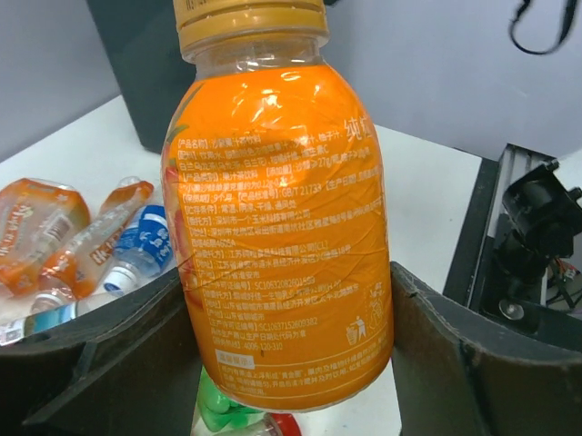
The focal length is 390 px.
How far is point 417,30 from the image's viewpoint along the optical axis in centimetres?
68.2

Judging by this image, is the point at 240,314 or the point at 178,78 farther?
the point at 178,78

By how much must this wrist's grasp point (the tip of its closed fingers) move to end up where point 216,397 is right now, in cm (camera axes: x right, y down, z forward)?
(-6.6, 13.8, 19.3)

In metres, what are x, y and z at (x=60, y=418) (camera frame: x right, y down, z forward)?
(-0.036, 0.031, 0.062)

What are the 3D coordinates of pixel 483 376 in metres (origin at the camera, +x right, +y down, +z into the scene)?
(0.032, 0.026, 0.062)

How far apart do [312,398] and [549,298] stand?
1.728ft

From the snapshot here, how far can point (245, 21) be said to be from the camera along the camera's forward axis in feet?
0.30

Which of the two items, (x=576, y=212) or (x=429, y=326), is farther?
(x=576, y=212)

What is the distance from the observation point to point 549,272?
20.69 inches

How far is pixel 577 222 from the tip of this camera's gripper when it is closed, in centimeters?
39.0

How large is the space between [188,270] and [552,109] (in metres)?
0.76

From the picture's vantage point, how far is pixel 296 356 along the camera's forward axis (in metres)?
0.10

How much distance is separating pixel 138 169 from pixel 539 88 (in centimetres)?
68.3

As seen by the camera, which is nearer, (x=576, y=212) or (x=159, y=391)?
(x=159, y=391)

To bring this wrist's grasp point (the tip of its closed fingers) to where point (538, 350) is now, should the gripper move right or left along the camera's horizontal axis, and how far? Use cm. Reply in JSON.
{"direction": "right", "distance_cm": 4.1}

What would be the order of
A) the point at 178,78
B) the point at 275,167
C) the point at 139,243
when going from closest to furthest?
1. the point at 275,167
2. the point at 139,243
3. the point at 178,78

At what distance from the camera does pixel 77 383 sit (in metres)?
0.07

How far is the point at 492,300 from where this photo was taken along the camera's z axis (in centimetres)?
48.5

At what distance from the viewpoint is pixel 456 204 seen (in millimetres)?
617

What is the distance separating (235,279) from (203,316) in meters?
0.02

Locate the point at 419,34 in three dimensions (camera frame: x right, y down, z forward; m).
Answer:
(0.228, -0.323, 0.684)

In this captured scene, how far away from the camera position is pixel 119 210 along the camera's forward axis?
502mm

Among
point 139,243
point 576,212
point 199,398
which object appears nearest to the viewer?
point 199,398

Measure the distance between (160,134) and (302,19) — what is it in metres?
0.59

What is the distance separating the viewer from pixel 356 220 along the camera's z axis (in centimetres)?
9.7

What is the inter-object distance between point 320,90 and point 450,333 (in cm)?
6.3

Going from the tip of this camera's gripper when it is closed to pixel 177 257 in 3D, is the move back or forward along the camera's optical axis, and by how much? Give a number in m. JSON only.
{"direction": "back", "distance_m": 0.040}
